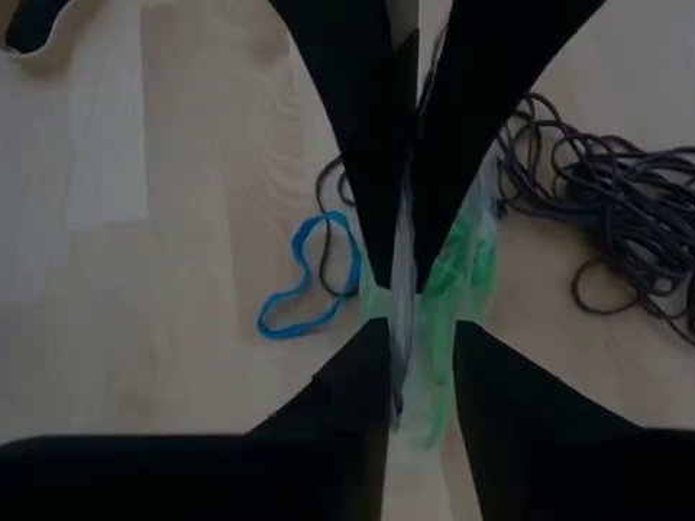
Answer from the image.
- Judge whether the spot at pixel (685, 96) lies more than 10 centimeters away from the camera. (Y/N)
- Y.
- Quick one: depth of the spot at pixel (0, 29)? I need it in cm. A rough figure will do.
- Roughly 28 centimeters.
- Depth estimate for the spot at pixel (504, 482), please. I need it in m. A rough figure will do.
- Somewhere near 0.07 meters.
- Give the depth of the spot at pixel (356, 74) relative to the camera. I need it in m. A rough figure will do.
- Around 0.08 meters.
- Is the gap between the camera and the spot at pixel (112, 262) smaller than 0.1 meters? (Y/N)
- N.
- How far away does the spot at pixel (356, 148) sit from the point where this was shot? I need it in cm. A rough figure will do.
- That's 8 centimeters.
